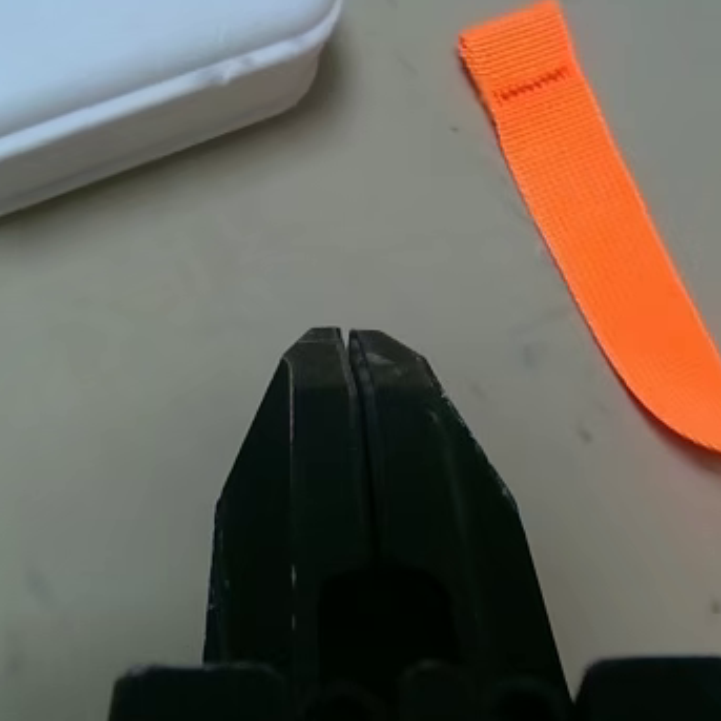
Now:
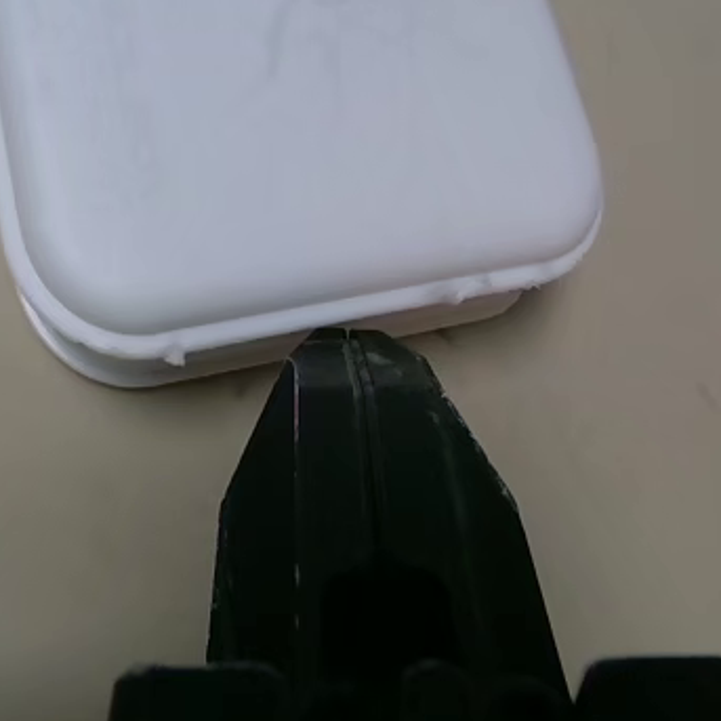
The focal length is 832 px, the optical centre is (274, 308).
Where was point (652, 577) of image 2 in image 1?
[353, 214]
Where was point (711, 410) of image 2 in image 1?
[401, 75]
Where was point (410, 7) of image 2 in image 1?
out of view
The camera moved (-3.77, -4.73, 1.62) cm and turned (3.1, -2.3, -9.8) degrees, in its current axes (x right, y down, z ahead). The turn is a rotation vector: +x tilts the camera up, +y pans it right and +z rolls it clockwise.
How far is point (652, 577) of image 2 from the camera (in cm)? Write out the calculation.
Same point in image 1: (353, 214)
Lens distortion: small
With the camera's turn undone = (353, 214) rotated by (-3.1, 2.3, 9.8) degrees = (397, 276)
Shift in y = 276 - 577 = -301 px
Pixels from centre = 276 - 308 = -32 px
Depth = (focal length * move down - pixels from centre * move ahead) / shift = (832 * (-4.73) - (-32) * 1.62) / (-301) = (-3935.36 - (-51.84)) / (-301) = -3883.52 / (-301) = 12.9 cm
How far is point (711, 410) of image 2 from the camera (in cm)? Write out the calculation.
Same point in image 1: (401, 75)
Lens distortion: small
With the camera's turn undone = (401, 75) rotated by (-3.1, 2.3, 9.8) degrees = (467, 149)
Shift in y = 149 - 410 = -261 px
Pixels from centre = 149 - 308 = -159 px
Depth = (focal length * move down - pixels from centre * move ahead) / shift = (832 * (-4.73) - (-159) * 1.62) / (-261) = (-3935.36 - (-257.58)) / (-261) = -3677.78 / (-261) = 14.1 cm
